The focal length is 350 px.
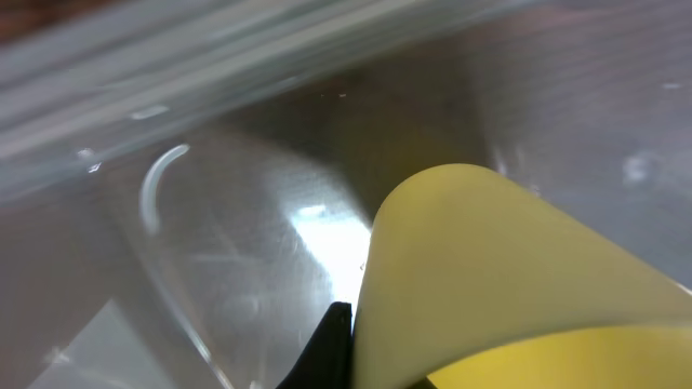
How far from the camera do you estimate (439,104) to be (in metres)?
0.127

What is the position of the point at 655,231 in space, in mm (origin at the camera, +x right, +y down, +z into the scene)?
(139, 17, 157)

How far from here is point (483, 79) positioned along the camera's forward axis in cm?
12.5

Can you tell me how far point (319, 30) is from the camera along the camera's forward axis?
0.374ft

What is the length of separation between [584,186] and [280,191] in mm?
124

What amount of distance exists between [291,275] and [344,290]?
24 millimetres

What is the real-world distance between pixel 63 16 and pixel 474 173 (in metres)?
0.143

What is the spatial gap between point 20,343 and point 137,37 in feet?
0.458

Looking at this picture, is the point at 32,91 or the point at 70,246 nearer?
the point at 32,91

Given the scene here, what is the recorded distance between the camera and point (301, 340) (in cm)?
16.1

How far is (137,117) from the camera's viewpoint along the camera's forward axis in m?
0.119

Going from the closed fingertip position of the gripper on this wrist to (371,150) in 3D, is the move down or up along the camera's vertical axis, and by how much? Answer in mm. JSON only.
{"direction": "up", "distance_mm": 50}

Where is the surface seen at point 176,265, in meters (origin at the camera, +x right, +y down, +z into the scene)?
(-0.069, 0.028, 0.141)

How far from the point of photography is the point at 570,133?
13.6 cm

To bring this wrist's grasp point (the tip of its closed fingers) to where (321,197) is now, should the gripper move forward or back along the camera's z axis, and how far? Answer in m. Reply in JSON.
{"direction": "forward", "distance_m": 0.040}

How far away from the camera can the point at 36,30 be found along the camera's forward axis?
0.352 feet

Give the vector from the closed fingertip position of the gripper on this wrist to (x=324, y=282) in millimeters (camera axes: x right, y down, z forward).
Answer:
(-9, 4, 54)

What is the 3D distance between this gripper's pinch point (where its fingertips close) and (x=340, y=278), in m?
0.054

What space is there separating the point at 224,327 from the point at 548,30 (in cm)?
17.3

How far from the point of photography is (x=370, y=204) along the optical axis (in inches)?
5.44

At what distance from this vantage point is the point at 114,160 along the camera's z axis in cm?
12.4

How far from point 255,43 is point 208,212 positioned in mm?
64

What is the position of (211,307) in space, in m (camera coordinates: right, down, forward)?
(-0.059, 0.048, 0.150)
